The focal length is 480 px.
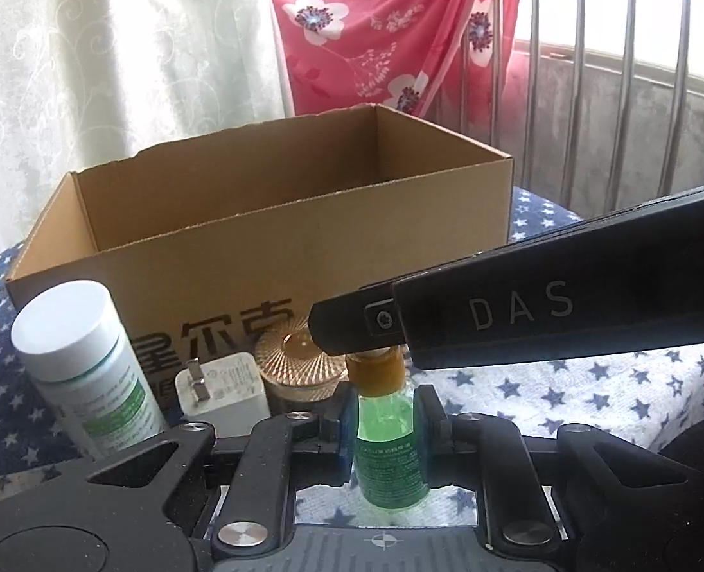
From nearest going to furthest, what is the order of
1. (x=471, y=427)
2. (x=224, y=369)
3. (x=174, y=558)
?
(x=174, y=558)
(x=471, y=427)
(x=224, y=369)

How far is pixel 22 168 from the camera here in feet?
1.823

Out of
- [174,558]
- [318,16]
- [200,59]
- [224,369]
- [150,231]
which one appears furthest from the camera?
[318,16]

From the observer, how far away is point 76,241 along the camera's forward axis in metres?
0.326

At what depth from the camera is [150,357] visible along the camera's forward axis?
243 millimetres

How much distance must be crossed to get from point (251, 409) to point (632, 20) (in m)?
1.106

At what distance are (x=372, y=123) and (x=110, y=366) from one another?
358 mm

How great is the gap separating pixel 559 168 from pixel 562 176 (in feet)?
0.078

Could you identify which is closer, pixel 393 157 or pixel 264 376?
pixel 264 376

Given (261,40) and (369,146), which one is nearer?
(369,146)

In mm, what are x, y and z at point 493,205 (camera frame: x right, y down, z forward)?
(86, -50, 283)

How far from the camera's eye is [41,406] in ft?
0.899

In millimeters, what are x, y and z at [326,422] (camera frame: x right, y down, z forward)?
(-6, 32, 112)

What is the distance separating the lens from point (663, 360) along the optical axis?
0.875 ft

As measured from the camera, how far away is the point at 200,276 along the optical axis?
0.233 meters

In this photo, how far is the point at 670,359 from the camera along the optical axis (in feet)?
0.873

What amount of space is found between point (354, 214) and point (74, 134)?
2.927 ft

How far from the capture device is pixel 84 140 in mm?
882

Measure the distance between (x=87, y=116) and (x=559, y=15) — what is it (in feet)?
3.776

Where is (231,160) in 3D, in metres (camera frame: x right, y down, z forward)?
(-0.110, -0.113, 0.419)

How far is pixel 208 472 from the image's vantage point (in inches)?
3.40

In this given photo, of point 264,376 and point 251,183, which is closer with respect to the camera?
point 264,376

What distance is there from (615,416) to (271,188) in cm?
34.9
